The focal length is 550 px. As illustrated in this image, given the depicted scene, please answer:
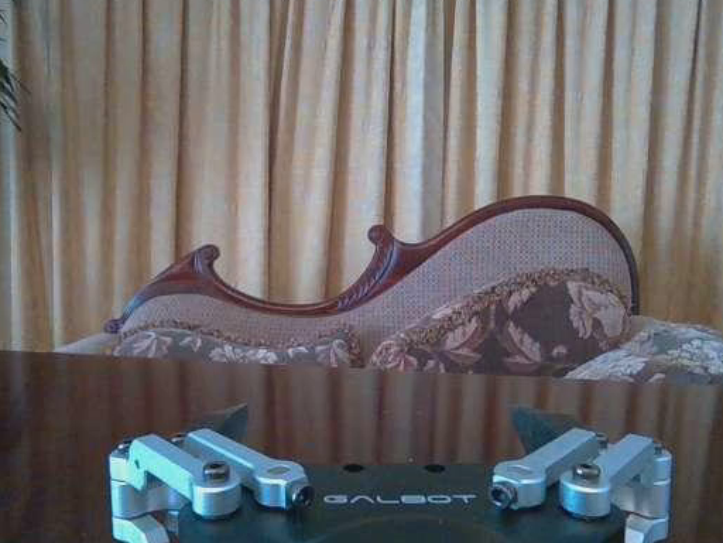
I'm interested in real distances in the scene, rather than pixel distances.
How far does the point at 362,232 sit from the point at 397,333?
2.656 feet

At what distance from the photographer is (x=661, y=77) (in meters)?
2.219

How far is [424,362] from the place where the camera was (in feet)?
4.836

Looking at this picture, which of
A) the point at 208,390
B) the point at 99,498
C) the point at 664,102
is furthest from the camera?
the point at 664,102

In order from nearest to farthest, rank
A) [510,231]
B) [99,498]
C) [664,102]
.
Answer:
[99,498], [510,231], [664,102]

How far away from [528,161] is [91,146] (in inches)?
72.63

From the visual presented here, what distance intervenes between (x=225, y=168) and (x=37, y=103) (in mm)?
858

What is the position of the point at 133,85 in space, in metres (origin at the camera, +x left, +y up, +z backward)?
(0.958, 0.781, -2.325)

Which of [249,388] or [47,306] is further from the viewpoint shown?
[47,306]

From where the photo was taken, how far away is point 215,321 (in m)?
1.711

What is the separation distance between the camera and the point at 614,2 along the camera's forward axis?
221.7 cm

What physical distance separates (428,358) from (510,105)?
4.181 feet

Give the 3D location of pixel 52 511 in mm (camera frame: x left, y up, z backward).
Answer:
(165, -128, -287)

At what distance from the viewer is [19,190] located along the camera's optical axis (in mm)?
2367

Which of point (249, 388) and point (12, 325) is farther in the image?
point (12, 325)

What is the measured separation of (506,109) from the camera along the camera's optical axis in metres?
2.269

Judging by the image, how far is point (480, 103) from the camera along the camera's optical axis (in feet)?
7.415

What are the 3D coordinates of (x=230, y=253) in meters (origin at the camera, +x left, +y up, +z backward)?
(0.557, 0.075, -2.360)

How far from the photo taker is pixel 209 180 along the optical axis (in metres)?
2.346

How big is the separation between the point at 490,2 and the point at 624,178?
2.912 feet

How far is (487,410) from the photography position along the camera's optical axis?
46.0 cm

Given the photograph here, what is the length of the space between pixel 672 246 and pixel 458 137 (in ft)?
3.227

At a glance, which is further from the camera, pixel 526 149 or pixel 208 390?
pixel 526 149
